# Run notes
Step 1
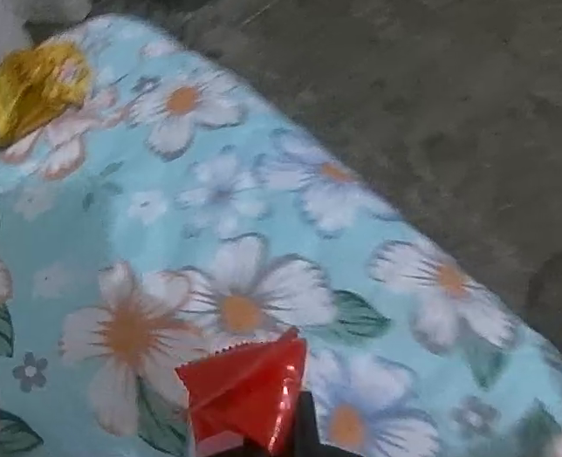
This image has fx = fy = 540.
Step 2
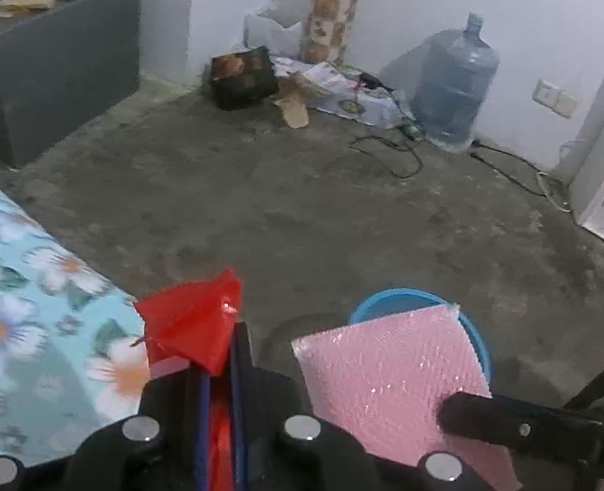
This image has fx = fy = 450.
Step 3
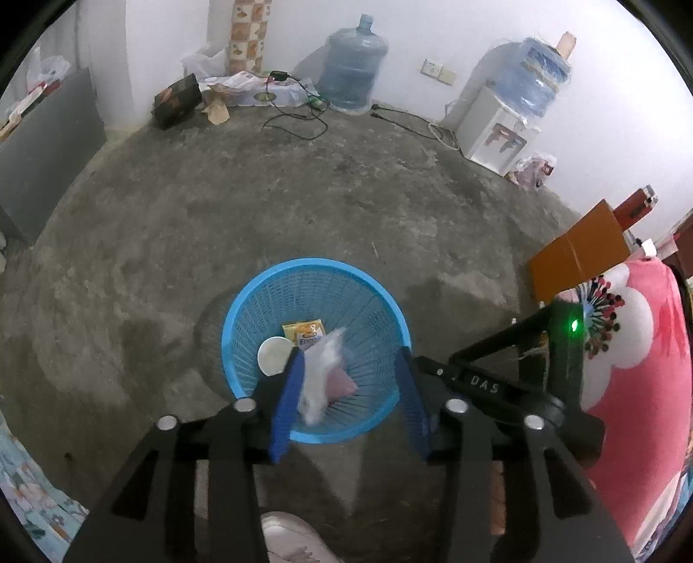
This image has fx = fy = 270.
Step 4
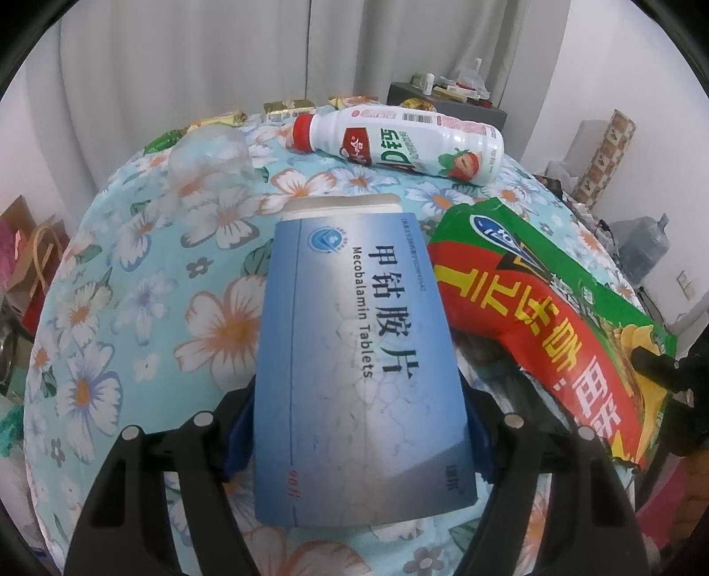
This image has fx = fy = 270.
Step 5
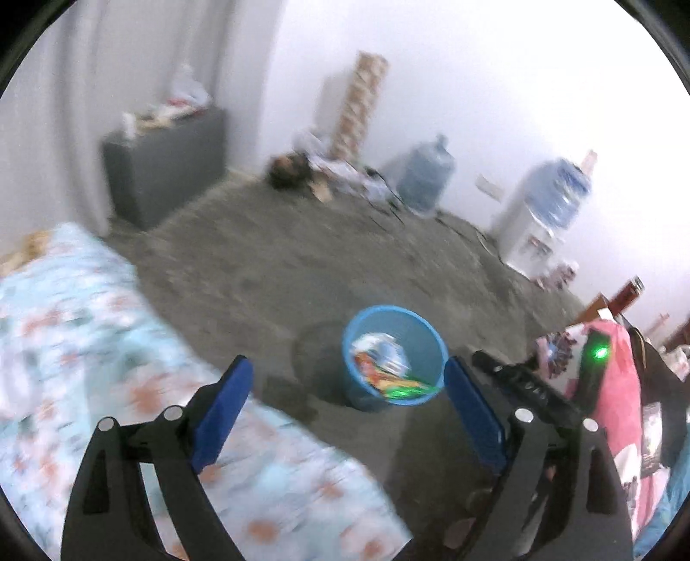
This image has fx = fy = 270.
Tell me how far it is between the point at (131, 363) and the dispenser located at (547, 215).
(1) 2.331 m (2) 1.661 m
2
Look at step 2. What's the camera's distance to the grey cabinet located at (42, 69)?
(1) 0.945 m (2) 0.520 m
1
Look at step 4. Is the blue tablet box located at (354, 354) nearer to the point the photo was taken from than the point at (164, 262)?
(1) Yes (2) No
1
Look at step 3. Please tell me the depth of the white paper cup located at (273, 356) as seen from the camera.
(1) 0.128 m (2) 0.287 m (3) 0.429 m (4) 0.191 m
3
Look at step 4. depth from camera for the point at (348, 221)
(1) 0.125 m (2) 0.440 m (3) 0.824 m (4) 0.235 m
1
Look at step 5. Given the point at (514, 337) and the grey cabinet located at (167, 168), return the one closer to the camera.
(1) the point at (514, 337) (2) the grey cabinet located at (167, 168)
2
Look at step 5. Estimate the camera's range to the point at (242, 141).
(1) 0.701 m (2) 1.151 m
2
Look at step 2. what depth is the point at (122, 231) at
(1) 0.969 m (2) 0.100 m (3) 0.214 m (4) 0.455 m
1
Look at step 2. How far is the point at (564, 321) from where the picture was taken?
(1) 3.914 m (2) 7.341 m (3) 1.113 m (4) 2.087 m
3
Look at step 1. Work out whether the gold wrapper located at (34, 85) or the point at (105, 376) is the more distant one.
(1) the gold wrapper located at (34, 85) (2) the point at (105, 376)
1
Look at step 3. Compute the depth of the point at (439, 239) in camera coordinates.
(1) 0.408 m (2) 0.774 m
2
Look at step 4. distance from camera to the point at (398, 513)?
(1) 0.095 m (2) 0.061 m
2
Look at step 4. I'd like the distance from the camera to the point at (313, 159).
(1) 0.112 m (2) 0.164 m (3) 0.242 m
3
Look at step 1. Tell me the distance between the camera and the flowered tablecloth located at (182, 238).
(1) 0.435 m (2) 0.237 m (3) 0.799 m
2
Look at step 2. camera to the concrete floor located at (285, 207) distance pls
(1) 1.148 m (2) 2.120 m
1
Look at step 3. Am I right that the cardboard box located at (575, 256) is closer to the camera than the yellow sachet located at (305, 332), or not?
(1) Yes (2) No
2
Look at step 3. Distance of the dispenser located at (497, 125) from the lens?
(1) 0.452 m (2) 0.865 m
2
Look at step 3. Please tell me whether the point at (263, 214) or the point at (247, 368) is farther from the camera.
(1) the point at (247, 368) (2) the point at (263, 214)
2
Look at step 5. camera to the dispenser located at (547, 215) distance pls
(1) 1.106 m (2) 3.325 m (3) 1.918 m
1
